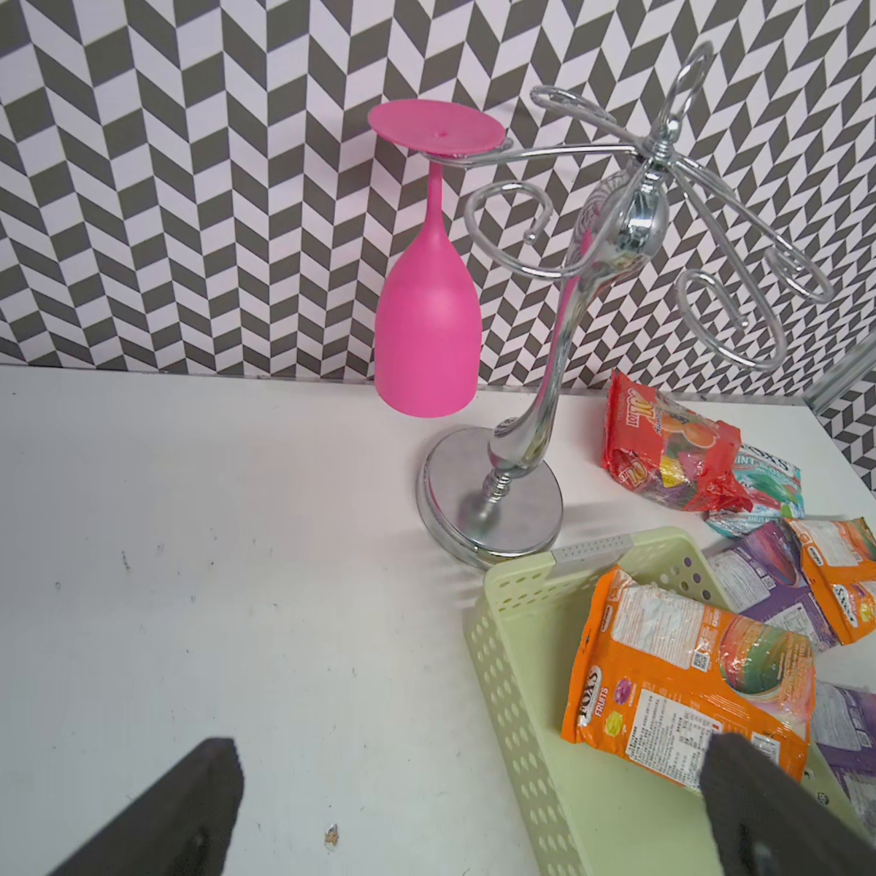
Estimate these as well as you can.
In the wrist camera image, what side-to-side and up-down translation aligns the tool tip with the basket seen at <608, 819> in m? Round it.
0.12 m to the right and 0.30 m down

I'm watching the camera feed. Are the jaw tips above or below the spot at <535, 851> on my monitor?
above

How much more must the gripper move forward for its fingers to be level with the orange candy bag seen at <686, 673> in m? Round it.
roughly 0.21 m

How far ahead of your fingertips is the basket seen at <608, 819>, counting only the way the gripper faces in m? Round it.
roughly 0.15 m

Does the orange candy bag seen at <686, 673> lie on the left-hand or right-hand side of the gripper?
right

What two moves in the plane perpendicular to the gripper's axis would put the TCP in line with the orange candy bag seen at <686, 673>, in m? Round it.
0.18 m to the right and 0.22 m down

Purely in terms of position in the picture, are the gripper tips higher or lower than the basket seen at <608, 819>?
higher

